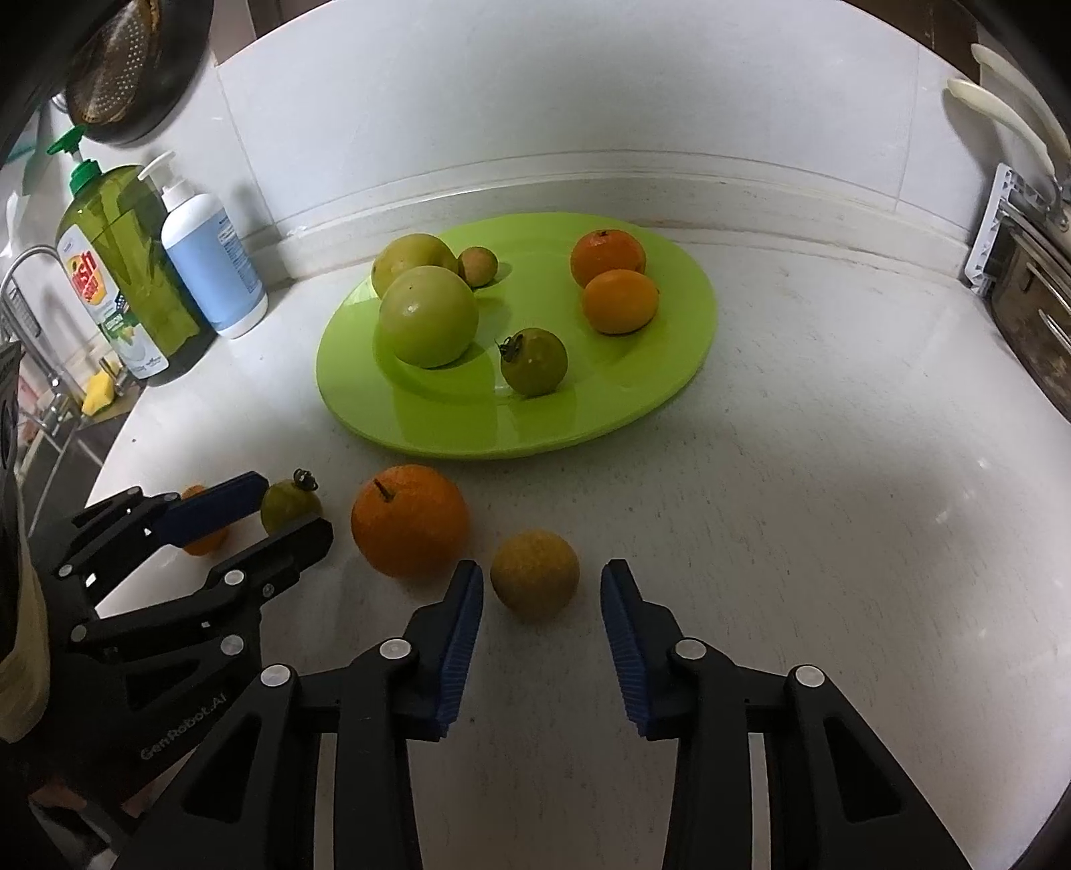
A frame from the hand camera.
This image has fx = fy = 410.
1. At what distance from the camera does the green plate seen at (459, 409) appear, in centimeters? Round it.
18 centimeters
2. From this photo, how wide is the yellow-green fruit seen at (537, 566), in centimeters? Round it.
3 centimeters
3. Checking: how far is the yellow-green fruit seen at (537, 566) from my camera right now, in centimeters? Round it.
12 centimeters
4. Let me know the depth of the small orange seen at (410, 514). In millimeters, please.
123 millimeters
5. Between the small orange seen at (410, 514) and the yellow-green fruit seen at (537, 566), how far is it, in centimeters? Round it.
4 centimeters
